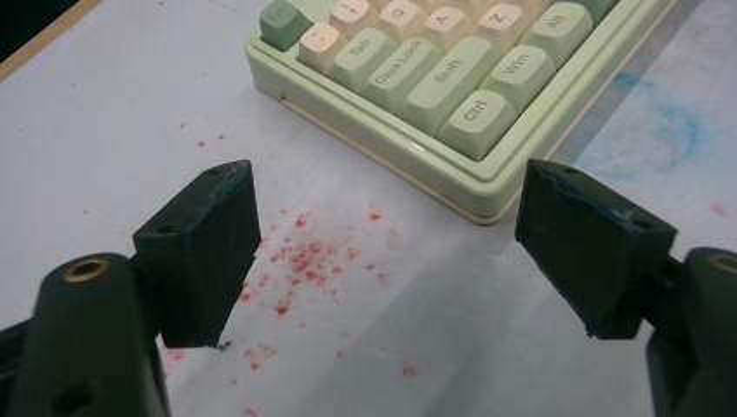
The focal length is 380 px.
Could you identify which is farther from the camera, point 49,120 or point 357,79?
point 49,120

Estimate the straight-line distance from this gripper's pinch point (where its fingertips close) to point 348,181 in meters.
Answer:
0.06

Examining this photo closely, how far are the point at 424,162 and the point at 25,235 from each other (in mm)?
221

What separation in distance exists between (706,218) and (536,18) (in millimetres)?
89

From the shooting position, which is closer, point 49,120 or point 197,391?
point 197,391

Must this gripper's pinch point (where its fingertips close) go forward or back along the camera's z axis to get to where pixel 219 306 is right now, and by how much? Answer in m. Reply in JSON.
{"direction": "back", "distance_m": 0.024}

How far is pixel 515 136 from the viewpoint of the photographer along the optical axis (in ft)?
0.41

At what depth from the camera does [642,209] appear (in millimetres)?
76

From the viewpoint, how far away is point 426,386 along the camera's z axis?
0.12 metres

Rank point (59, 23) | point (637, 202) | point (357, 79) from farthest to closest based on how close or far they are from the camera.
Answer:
point (59, 23)
point (357, 79)
point (637, 202)

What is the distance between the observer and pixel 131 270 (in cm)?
7.1

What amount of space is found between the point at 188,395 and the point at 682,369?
0.14 meters

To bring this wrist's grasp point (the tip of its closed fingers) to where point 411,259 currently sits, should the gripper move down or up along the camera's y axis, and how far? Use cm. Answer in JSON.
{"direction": "down", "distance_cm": 2.3}

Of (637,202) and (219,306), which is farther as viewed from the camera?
(637,202)

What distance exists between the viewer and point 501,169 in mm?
122

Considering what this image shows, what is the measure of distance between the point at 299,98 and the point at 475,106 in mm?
83

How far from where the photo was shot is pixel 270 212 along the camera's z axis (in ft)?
0.54

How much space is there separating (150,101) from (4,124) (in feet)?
0.42

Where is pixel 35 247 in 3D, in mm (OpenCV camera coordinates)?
(-175, 20, 196)

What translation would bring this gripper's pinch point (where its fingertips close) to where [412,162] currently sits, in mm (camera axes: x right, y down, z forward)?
(11, -12, 30)

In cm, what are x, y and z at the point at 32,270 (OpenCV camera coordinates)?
(-17.0, 3.1, 18.9)

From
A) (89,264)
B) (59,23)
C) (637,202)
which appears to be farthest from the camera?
(59,23)

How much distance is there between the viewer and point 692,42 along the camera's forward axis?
0.15m

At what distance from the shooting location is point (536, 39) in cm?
13.2

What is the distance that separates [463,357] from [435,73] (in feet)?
0.32

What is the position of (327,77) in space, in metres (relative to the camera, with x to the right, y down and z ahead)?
(-0.017, -0.055, 0.158)

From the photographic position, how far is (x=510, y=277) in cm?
12.5
